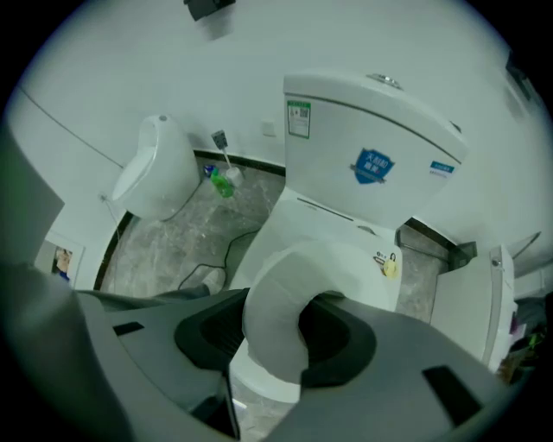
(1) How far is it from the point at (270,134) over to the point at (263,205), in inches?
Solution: 16.6 inches
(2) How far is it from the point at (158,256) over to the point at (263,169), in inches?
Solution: 39.4 inches
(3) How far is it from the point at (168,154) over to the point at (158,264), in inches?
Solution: 29.1 inches
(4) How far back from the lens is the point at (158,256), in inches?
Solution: 28.7 inches
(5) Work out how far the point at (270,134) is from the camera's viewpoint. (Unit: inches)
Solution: 25.8 inches
